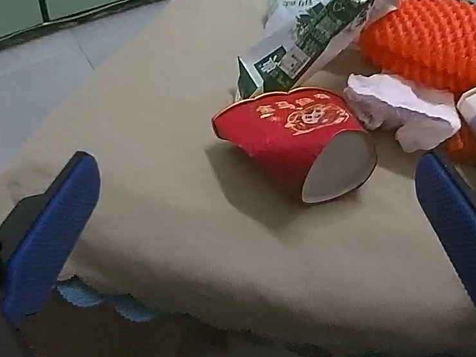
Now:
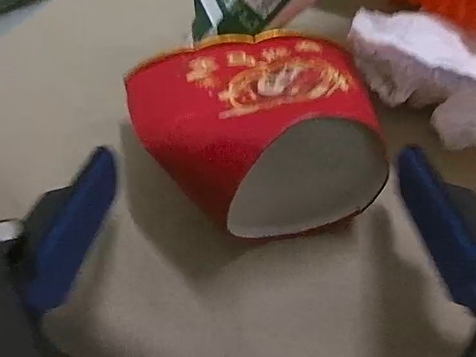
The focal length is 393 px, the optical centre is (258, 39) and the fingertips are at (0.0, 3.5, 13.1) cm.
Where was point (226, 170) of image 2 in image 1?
[300, 165]
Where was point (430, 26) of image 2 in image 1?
[392, 82]
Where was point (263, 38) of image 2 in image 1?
[293, 91]
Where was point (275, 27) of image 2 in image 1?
[299, 84]
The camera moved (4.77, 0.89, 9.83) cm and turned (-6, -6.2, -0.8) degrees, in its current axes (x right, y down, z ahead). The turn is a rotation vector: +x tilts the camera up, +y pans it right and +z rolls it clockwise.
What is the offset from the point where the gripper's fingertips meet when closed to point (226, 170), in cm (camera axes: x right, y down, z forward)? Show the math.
In image 1: (300, 165)
Lens distortion: small
Without the rotation = (300, 165) rotated by (6, 6.2, 0.8) degrees = (340, 123)
Parallax in x = 340 - 226 = 114 px
Pixels from centre = 340 - 258 = 82 px
Depth = (focal length * move right - pixels from centre * move ahead) / parallax = (393 * 4.77 - 82 * 9.83) / 114 = (1874.61 - 806.06) / 114 = 1068.55 / 114 = 9.4 cm
Right of the camera = (x - centre x) * depth / focal length = (226 - 258) * 9.4 / 393 = -0.8 cm
Down from the camera = (y - centre y) * depth / focal length = (170 - 39) * 9.4 / 393 = 3.1 cm
From the fingertips = (right, down, depth) - fingertips = (-0.8, 3.1, 9.4) - (0.0, 3.5, 13.1) = (-0.8, -0.4, -3.7) cm
Would closing now pinch that exact spot? maybe
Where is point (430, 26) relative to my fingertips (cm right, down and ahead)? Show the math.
In image 1: (392, 82)
Lens distortion: too large to triangulate
Depth: about 14.6 cm
Right of the camera: about 6.8 cm
Down from the camera: about -0.5 cm
From the fingertips = (right, down, depth) - fingertips = (6.8, -0.5, 14.6) - (0.0, 3.5, 13.1) = (6.8, -4.0, 1.5) cm
Would closing now pinch that exact spot? no
